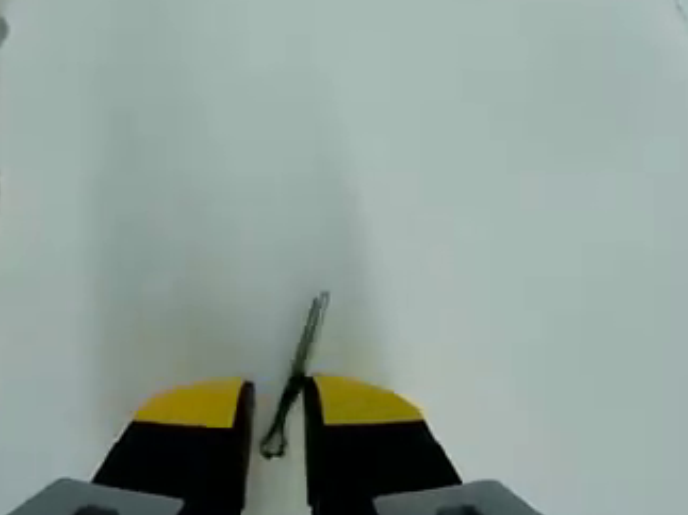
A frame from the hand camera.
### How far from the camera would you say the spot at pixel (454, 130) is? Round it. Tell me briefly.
Close to 15 centimeters.

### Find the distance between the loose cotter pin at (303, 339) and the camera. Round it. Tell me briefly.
Looks like 13 centimeters.

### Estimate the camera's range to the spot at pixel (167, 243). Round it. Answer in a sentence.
I'd estimate 13 centimeters.

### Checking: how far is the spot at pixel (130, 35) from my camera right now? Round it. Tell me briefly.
Roughly 14 centimeters.

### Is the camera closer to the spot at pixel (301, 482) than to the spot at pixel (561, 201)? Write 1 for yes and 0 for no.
1

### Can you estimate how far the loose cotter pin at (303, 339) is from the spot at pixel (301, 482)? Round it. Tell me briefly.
4 centimeters

